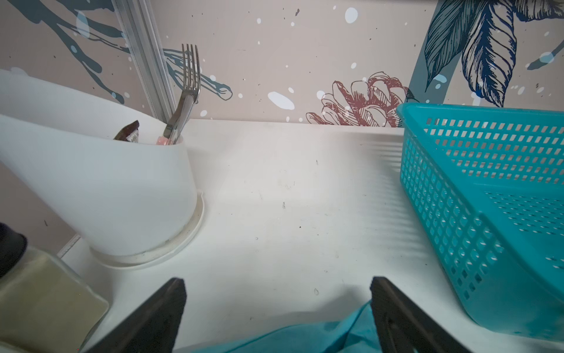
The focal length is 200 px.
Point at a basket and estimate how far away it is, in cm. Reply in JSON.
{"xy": [482, 158], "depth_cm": 28.9}
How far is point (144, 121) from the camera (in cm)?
21.4
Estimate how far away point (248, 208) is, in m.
0.27
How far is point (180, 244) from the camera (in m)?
0.22
